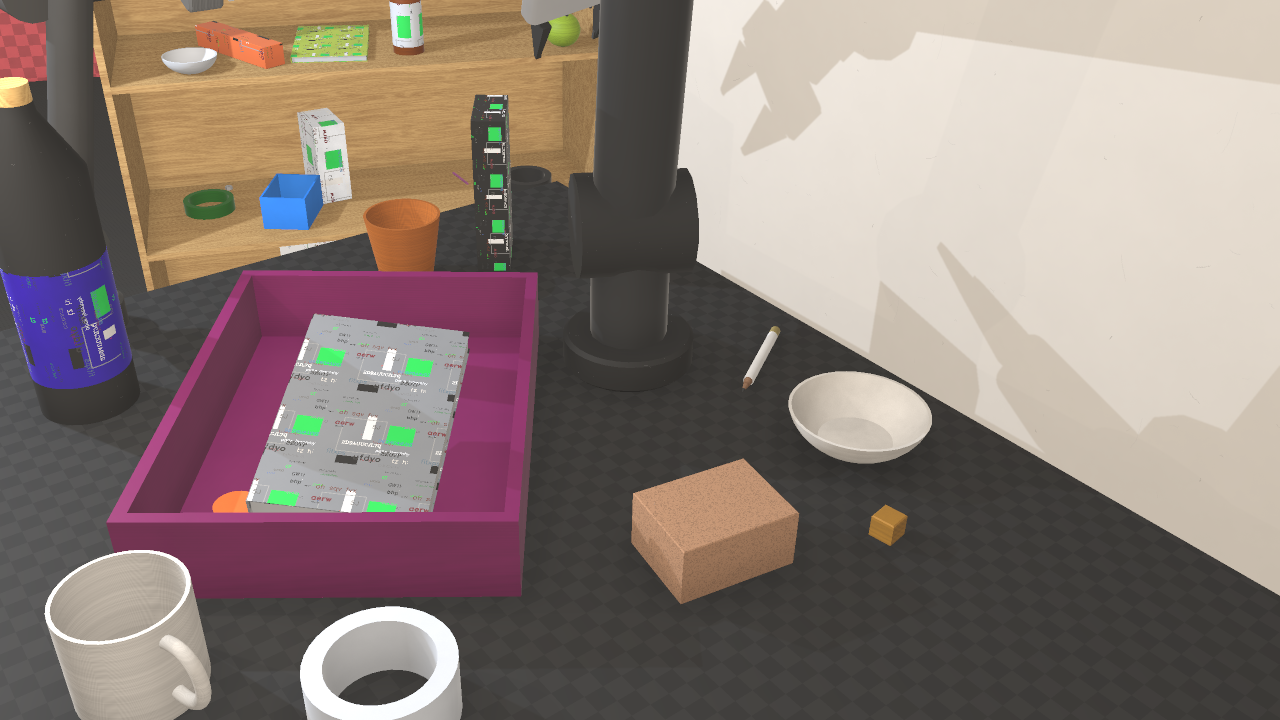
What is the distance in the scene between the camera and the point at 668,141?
1.031 meters

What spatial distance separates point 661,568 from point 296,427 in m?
0.323

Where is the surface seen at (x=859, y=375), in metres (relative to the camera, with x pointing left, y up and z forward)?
(-0.212, -0.015, 1.123)

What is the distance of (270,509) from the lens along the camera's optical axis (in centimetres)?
91.7

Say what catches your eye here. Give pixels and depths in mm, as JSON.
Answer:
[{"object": "pen", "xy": [760, 357], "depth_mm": 1195}, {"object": "mug", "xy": [137, 660], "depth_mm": 751}]

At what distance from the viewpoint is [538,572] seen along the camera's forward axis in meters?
0.925

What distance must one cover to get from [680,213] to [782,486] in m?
0.269

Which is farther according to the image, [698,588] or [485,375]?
[485,375]

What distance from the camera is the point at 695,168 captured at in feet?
5.503

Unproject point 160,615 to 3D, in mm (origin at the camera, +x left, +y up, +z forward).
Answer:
(347, -185, 840)

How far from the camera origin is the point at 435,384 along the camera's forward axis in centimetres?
100.5

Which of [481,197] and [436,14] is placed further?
[436,14]

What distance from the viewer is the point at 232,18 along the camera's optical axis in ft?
7.480

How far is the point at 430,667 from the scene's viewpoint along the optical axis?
81.6 cm

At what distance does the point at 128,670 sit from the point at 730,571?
43.3 centimetres

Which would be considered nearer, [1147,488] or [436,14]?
[1147,488]

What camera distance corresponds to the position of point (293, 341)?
1.209m

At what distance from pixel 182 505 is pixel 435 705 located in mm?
352
